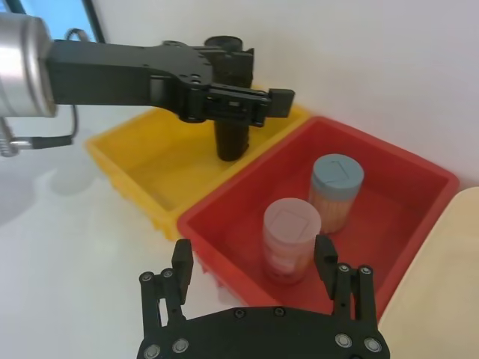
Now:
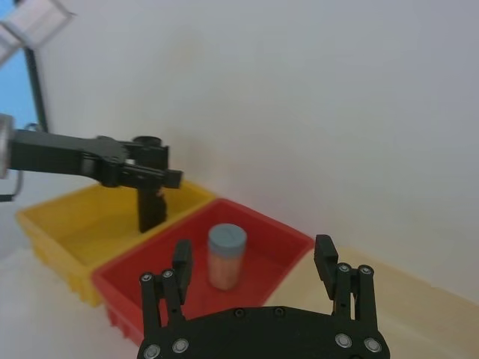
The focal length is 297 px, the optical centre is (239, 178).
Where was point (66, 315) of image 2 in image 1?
[155, 257]
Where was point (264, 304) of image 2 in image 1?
[404, 274]
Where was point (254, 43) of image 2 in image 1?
out of view
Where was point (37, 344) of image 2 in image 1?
[131, 287]
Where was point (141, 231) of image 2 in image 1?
[222, 159]
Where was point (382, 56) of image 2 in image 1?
out of view
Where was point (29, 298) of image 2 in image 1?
[115, 235]
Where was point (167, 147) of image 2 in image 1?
[252, 51]
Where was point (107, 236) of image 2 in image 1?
[184, 164]
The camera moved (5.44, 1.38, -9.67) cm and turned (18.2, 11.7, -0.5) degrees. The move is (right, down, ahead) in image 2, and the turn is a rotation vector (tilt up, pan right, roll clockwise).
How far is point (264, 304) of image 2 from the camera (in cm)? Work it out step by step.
Match in image 1: (404, 274)
Lens distortion: small
With the camera's turn undone = (404, 274) rotated by (-18.2, -11.7, 0.5) degrees = (350, 380)
Disparity in x = 350 − 264 = 86 px
Pixels from centre = 350 − 239 = 111 px
Depth = (focal length × move right − pixels from centre × move ahead) / disparity = (297 × 5.44 − 111 × (-9.67)) / 86 = (1615.68 − (-1073.37)) / 86 = 2689.05 / 86 = 31.3 cm
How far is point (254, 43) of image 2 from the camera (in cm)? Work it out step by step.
Match in image 1: out of view, so can't triangulate
Depth by eye ≈ 40.1 cm
